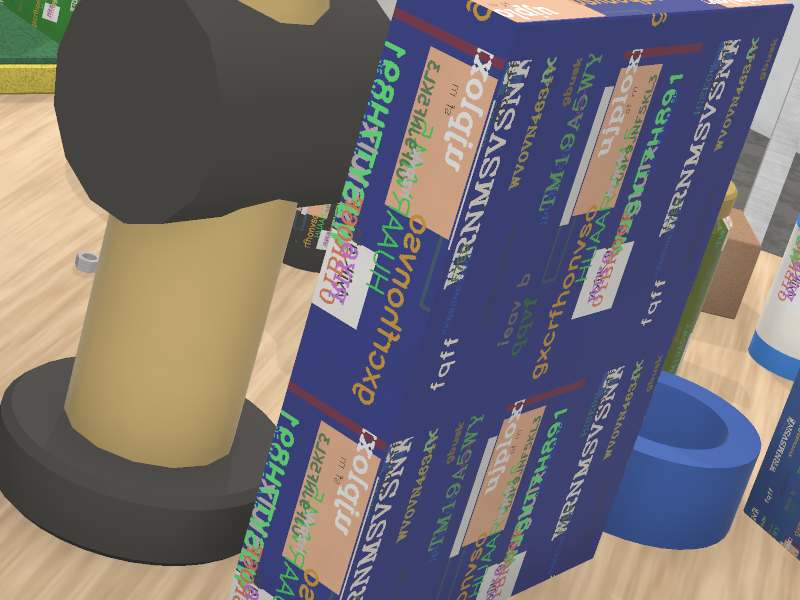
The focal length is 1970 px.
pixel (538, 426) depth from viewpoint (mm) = 838
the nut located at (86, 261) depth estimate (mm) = 1090
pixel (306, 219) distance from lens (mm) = 1167
